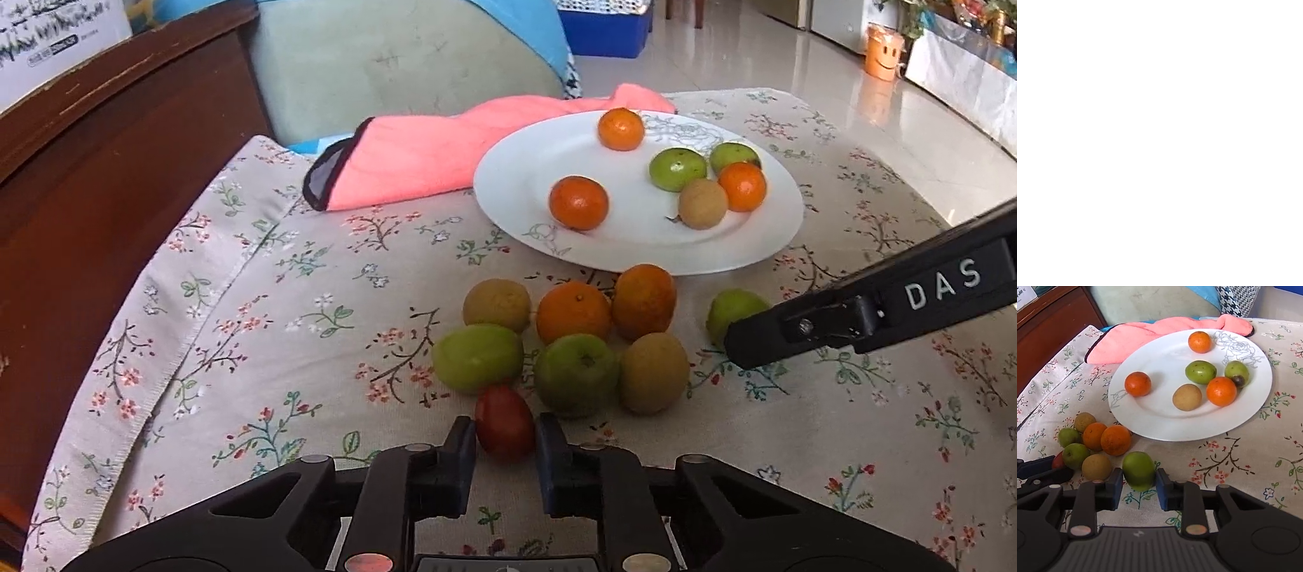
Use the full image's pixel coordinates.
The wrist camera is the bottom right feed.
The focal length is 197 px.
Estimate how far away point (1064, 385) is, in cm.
36.7
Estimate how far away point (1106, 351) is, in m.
0.330
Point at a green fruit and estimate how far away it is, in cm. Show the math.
Location: (1139, 470)
Edges: (1134, 451), (1145, 490)
Size in the image = √((1145 − 1134)² + (490 − 451)²) = 41 px
True size ≈ 3.1 cm
Depth = focal length × true size ÷ size in the image = 197 × 3.1 ÷ 41 = 14.9 cm
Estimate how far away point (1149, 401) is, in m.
0.227
